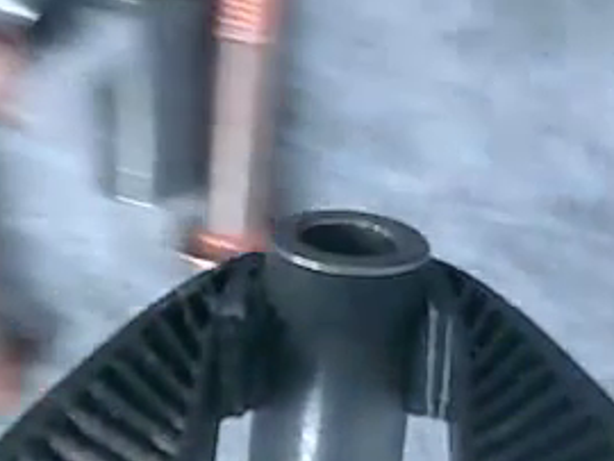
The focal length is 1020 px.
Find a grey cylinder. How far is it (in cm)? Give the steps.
Position in the image: (342, 271)
Edge pixels: (270, 375), (404, 386)
Span in pixels = sqrt((404 - 270)^2 + (386 - 375)^2) = 134 px
Actual span: about 1.5 cm
Depth = focal length * actual span / span in pixels = 1020 * 1.5 / 134 = 11.4 cm
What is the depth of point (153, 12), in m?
0.164
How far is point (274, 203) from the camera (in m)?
0.183
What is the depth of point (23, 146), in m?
0.178
